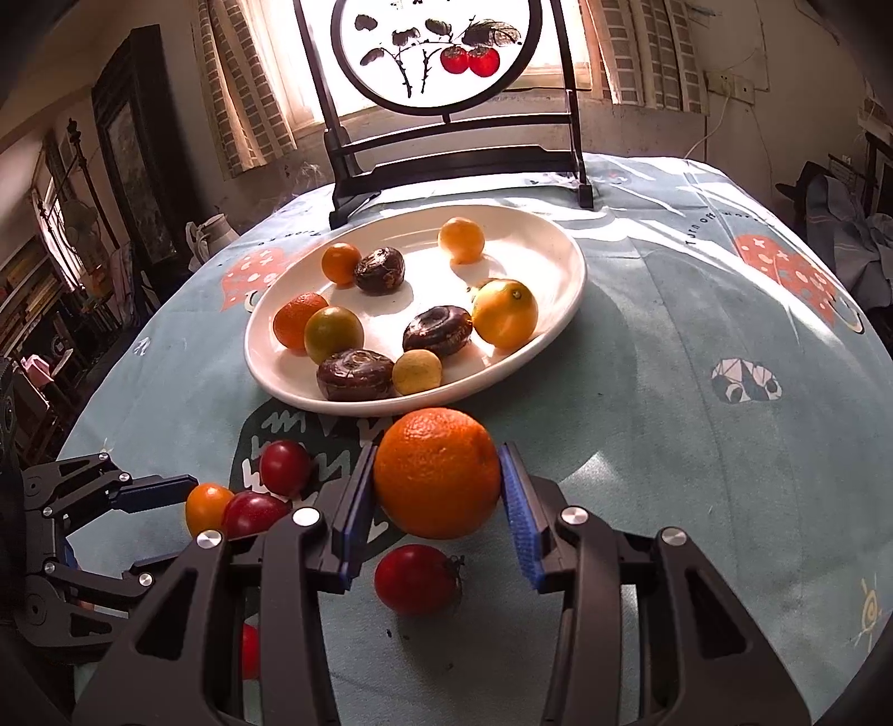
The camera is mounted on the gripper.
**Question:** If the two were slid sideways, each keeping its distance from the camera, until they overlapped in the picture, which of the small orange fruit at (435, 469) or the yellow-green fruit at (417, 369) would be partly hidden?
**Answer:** The yellow-green fruit.

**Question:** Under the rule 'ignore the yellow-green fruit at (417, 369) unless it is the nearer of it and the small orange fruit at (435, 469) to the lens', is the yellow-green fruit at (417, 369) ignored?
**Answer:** Yes.

